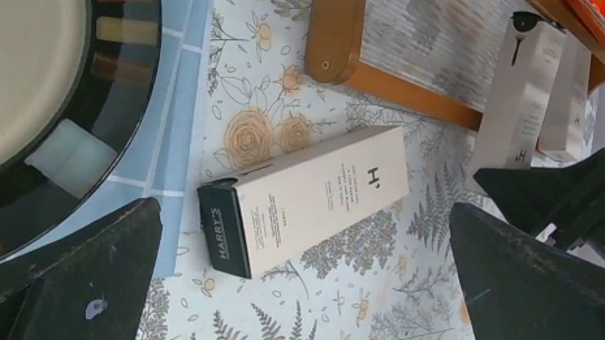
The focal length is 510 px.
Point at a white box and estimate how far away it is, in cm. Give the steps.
Position in the image: (534, 41)
Endpoints: (488, 98), (544, 113)
Apparent span = sqrt((544 - 488)^2 + (113 - 98)^2) = 58 px
True span: about 5.5 cm
Distance = focal length * true span / apparent span = 510 * 5.5 / 58 = 48.4 cm
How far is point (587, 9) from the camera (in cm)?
26.9
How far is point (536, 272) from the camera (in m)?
0.095
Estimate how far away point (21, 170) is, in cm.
21.5
